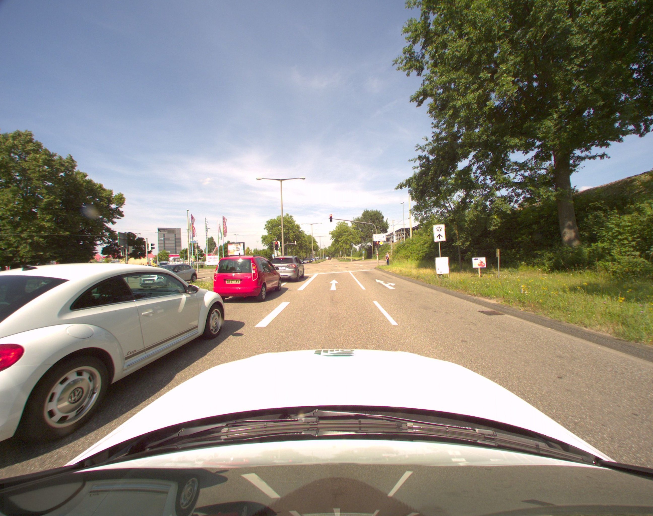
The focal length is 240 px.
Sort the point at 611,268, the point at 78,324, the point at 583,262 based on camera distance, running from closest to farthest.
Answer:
the point at 78,324 < the point at 611,268 < the point at 583,262

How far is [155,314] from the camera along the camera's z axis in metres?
3.22

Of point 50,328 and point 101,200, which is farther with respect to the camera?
point 101,200

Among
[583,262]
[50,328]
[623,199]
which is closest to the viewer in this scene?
[50,328]

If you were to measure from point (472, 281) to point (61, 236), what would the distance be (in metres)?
61.4

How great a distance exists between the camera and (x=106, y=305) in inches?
104

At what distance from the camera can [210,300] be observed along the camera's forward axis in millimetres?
4564

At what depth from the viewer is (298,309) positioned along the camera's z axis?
23.7ft

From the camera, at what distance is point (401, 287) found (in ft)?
38.0

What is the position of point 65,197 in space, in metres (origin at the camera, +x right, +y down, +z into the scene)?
(-45.65, -10.02, 41.92)

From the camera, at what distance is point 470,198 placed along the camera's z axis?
13256mm

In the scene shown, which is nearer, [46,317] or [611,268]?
[46,317]

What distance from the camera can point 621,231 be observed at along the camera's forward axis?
36.4 ft

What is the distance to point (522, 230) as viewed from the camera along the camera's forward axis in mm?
16985

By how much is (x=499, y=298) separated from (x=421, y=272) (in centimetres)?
944

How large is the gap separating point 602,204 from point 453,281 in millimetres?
11835

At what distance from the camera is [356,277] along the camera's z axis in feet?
58.1

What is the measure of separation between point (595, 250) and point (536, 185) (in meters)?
3.96

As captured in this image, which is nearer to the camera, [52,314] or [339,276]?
[52,314]

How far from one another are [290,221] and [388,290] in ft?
190

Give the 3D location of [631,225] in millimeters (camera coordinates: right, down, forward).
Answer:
(13764, -1413, 11179)

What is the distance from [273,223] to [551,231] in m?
57.1

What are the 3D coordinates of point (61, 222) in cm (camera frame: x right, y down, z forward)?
(-4630, -575, 4196)
